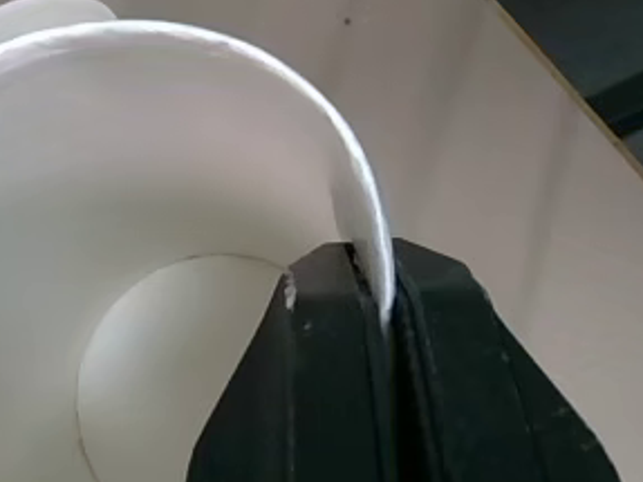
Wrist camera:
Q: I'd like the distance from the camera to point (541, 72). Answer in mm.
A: Roughly 342 mm.
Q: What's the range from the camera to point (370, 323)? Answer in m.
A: It's about 0.074 m away.
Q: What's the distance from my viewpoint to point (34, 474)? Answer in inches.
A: 5.1 in, roughly.
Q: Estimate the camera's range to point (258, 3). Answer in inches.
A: Approximately 15.0 in.
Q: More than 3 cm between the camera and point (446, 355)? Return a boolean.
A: True
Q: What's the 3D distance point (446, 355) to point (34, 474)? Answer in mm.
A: Around 82 mm.
